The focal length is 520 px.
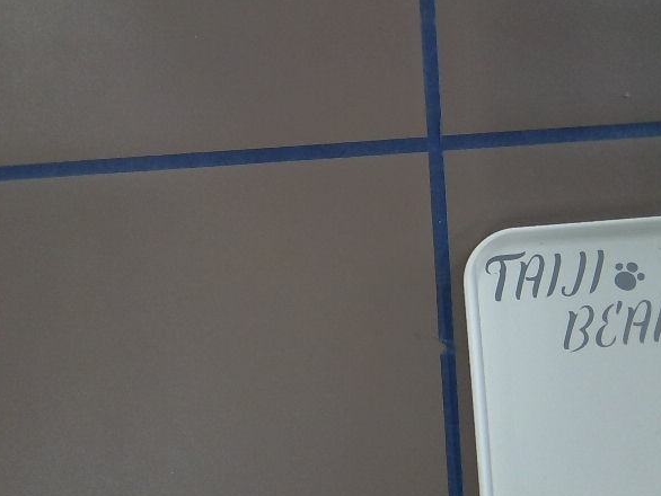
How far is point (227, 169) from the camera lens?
352mm

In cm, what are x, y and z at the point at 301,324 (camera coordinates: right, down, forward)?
(-1.9, 5.1, 35.4)

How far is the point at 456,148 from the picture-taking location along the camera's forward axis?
0.35 meters

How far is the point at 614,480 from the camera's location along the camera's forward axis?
348 millimetres

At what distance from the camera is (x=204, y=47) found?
0.35m

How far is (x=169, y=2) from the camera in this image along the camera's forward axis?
1.148ft

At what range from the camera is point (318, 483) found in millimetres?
356

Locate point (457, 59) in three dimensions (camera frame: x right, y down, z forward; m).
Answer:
(0.084, -0.125, 0.347)

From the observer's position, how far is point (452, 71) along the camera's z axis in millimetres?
348

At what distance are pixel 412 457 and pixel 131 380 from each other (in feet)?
0.65

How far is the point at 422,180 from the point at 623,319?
16.2 centimetres

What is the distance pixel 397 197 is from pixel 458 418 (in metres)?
0.15

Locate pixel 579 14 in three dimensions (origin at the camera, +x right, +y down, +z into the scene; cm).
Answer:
(16.4, -15.4, 34.5)

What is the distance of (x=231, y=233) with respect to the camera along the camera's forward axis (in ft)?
1.16

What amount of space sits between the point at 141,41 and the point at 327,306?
8.53 inches

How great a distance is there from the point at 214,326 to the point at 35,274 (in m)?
0.13

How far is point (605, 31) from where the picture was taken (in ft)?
1.13

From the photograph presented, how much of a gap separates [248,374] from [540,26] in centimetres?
30.3
